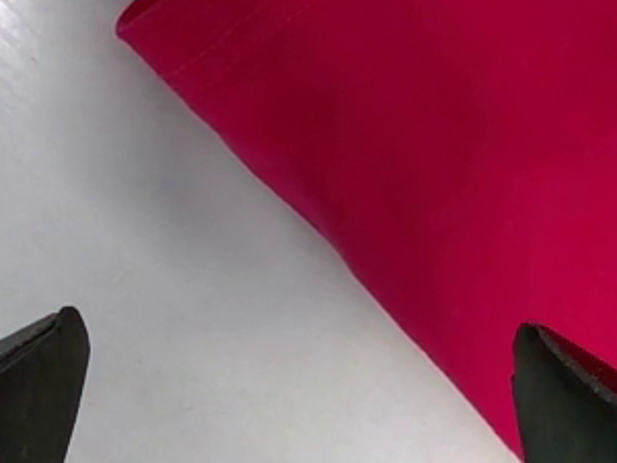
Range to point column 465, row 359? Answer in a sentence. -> The depth of point column 465, row 359 is 24.7 cm.
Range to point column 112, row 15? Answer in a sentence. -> The depth of point column 112, row 15 is 18.1 cm.
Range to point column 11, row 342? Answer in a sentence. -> The depth of point column 11, row 342 is 12.7 cm.
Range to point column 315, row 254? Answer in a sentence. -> The depth of point column 315, row 254 is 22.5 cm.
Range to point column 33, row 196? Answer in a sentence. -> The depth of point column 33, row 196 is 20.2 cm.
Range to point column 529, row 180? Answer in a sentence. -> The depth of point column 529, row 180 is 22.1 cm.
